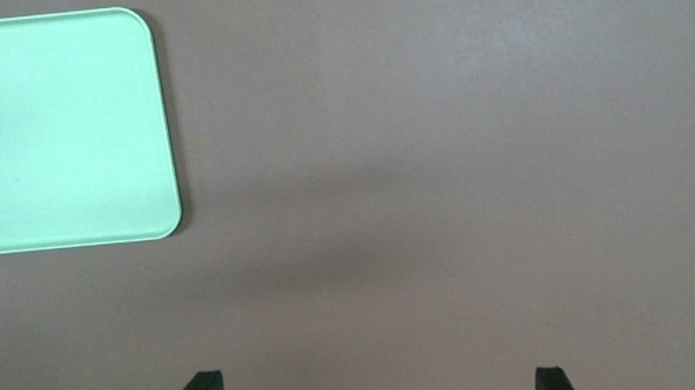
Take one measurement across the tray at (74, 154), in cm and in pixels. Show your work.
Physical size ~ 26.7 cm
Edge pixels: (59, 14), (79, 244)
Size in pixels = sqrt((79 - 59)**2 + (244 - 14)**2) = 231 px
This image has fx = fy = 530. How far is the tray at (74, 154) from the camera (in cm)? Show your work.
Depth = focal length * physical size / size in pixels = 530 * 26.7 / 231 = 61.3 cm
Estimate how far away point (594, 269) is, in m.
0.626
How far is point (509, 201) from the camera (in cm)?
61.4
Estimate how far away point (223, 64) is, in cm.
59.4
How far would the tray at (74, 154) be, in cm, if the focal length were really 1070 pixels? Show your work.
Depth = focal length * physical size / size in pixels = 1070 * 26.7 / 231 = 123.7 cm
